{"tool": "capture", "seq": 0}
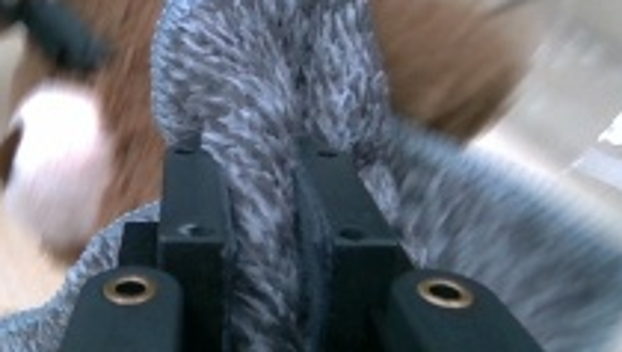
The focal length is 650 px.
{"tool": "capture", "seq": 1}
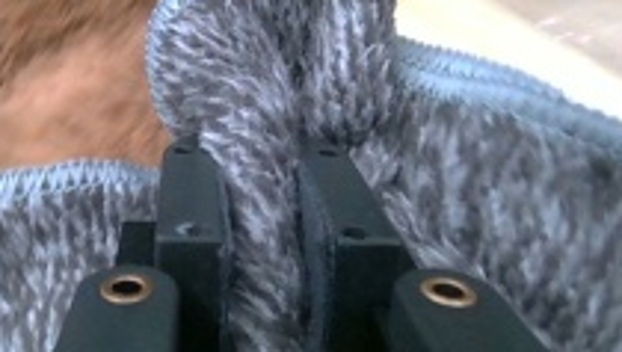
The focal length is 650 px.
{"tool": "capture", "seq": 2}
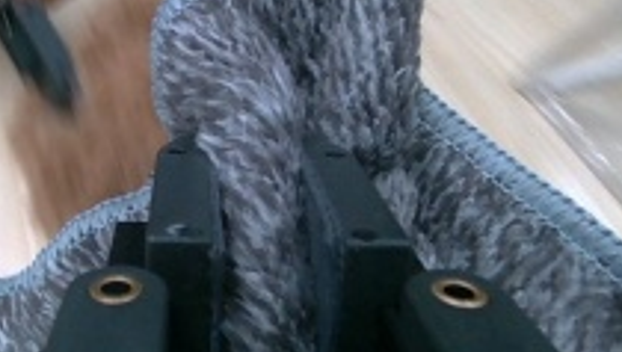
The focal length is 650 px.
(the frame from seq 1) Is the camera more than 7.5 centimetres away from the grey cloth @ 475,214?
yes

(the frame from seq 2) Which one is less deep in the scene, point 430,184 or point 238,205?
point 238,205

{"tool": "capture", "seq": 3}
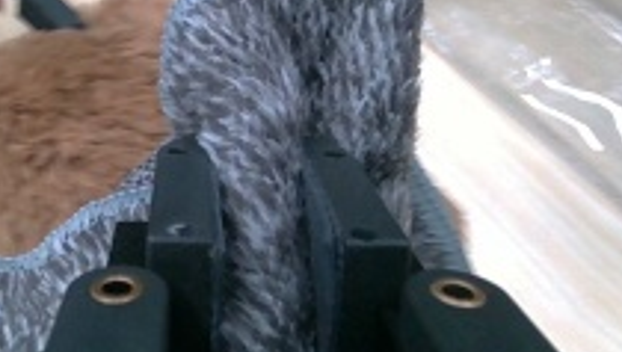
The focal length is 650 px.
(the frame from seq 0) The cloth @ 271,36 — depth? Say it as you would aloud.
eleven centimetres

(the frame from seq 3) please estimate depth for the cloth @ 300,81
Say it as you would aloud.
eleven centimetres

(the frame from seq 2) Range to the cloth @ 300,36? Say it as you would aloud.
eleven centimetres

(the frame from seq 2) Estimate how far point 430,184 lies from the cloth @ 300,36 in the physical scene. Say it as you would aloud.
four centimetres

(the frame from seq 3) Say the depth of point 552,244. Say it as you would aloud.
thirty-one centimetres

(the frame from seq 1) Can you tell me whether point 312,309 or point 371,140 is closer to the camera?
point 312,309

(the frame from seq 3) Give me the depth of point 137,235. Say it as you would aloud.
nine centimetres

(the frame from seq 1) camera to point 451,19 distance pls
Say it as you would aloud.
thirty-five centimetres

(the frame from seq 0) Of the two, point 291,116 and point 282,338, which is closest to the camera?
point 282,338

